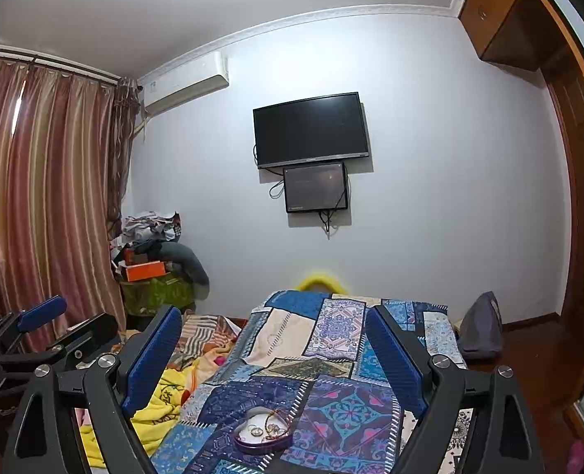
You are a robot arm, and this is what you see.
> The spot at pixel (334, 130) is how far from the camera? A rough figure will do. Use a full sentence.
Seen from the camera, the spot at pixel (334, 130) lies at a depth of 1.5 m.
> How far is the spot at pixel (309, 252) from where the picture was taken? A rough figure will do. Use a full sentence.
The distance between the lens and the spot at pixel (309, 252) is 1.7 m.
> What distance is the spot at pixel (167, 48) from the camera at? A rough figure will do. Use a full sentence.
The camera sees the spot at pixel (167, 48) at a depth of 1.6 m.
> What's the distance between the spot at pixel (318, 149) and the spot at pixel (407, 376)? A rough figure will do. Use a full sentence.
Taking depth into account, the spot at pixel (318, 149) and the spot at pixel (407, 376) are 1.6 m apart.
